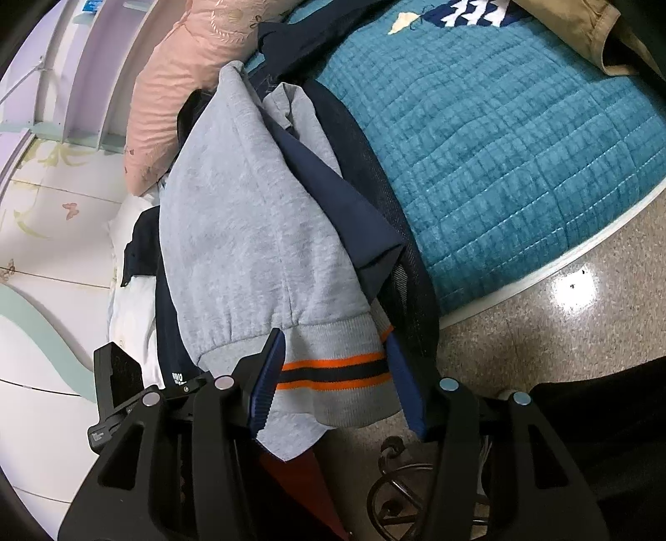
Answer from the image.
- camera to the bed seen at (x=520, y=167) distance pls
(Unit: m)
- 0.10 m, roughly.
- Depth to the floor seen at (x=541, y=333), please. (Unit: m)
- Close to 0.37 m.
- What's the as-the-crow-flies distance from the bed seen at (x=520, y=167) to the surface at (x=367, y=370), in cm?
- Estimated: 13 cm.
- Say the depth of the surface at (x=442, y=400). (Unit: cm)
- 7 cm, roughly.
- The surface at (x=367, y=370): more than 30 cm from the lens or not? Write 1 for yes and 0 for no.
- 0
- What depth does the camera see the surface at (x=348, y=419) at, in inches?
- Around 5 in.
